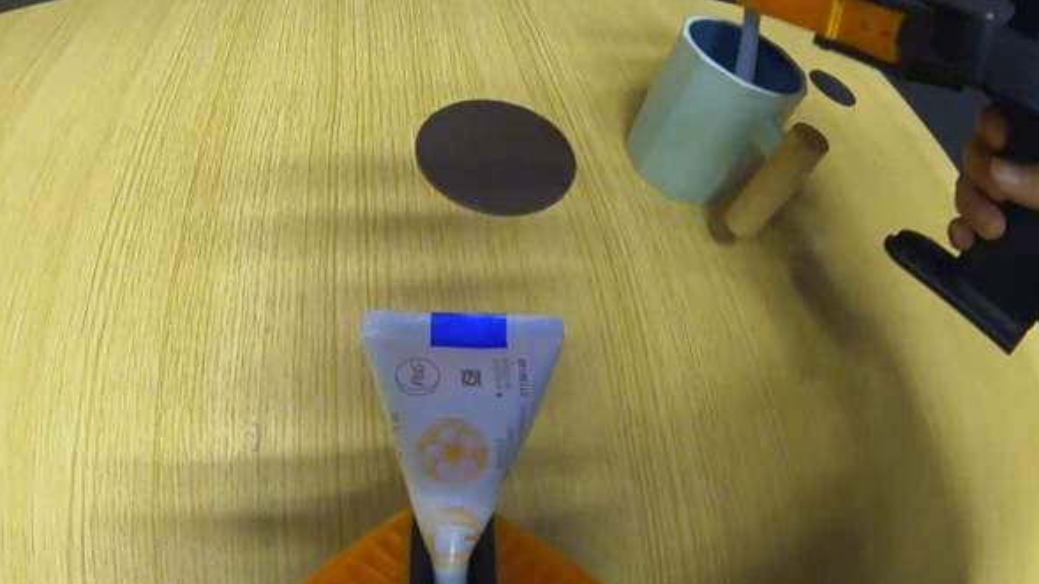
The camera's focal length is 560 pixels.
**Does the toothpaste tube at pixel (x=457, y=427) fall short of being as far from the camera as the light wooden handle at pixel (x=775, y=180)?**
Yes

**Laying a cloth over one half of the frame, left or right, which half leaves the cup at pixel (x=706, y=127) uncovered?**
Left

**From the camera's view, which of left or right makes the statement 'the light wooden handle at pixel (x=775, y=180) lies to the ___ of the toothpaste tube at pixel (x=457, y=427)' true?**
Right

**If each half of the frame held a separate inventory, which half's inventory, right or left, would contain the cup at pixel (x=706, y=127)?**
Right

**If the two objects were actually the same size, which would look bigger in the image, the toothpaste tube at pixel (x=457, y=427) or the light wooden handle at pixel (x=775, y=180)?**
The toothpaste tube

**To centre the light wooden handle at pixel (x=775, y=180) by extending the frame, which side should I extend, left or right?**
Right

